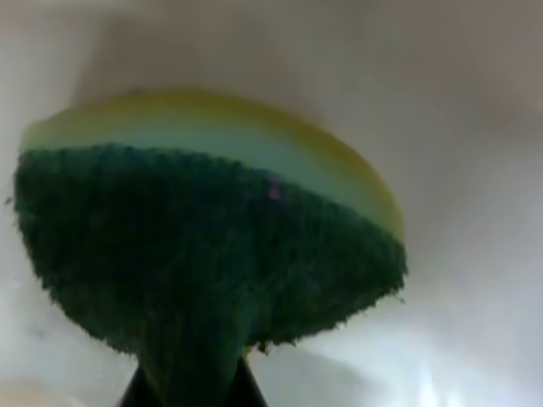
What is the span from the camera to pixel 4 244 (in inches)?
3.62

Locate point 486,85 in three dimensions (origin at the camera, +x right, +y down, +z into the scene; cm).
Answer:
(4.2, -2.3, 10.9)

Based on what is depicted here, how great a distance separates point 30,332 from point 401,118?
8.4 centimetres

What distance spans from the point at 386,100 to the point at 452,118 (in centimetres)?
1.5

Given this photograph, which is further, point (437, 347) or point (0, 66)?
point (437, 347)

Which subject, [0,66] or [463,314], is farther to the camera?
[463,314]

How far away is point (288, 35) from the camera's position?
0.316ft

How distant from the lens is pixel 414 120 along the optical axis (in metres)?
0.110

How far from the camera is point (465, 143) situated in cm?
11.4

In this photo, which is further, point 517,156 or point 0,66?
point 517,156

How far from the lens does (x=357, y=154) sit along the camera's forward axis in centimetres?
10.8

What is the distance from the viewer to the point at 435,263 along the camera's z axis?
117 millimetres

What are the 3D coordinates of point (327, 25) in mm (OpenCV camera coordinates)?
(10, -33, 98)

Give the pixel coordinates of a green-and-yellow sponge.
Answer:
(213, 239)

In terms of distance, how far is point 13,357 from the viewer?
98mm

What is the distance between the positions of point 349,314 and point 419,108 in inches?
1.71

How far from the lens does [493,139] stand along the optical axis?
0.374 ft

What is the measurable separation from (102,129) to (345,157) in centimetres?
4.7
